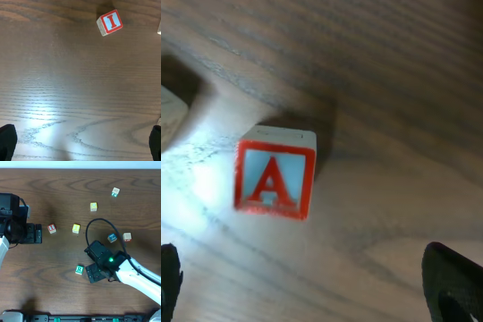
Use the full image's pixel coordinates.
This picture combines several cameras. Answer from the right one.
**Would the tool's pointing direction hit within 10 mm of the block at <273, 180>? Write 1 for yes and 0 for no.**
0

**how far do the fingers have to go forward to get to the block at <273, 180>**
Approximately 19 mm.

